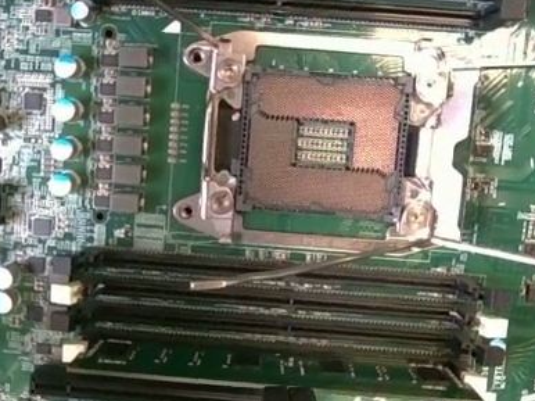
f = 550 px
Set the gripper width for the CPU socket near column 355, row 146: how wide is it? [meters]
about 0.086 meters
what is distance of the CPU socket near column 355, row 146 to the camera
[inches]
about 7.7 inches
